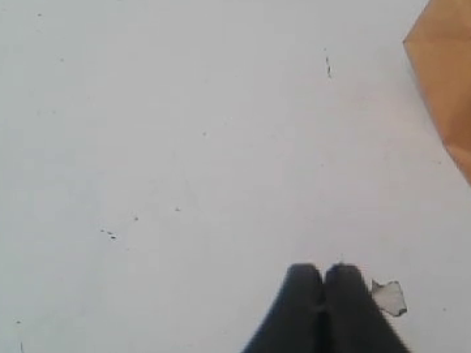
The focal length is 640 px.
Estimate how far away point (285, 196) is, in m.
0.36
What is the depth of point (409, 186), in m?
0.39
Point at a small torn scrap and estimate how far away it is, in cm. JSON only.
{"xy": [386, 293], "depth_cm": 32.0}
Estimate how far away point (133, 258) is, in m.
0.30
